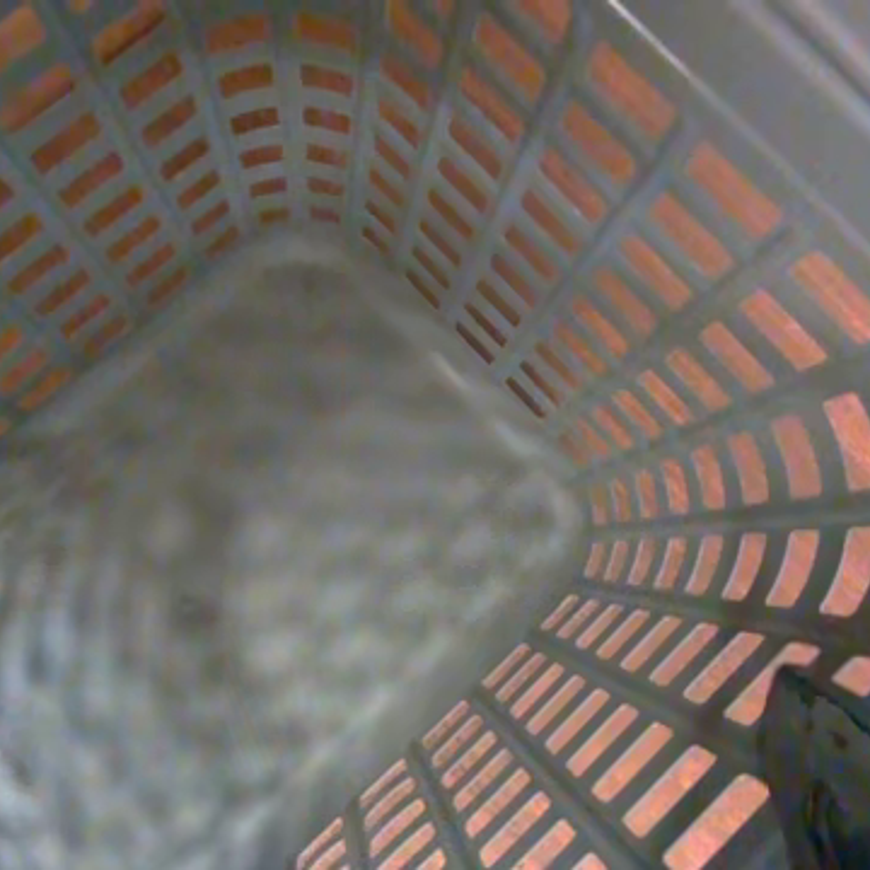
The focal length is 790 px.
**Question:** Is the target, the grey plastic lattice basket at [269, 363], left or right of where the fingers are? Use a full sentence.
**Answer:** Aligning the TCP with the grey plastic lattice basket at [269, 363] requires a shift to the left.

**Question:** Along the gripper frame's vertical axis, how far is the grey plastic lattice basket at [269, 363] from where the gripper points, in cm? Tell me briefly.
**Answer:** It's 7 cm down in the gripper's frame.

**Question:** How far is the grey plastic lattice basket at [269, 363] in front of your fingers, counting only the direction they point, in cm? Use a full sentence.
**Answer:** The fingertips would come level with the grey plastic lattice basket at [269, 363] after a forward move of 30 cm.

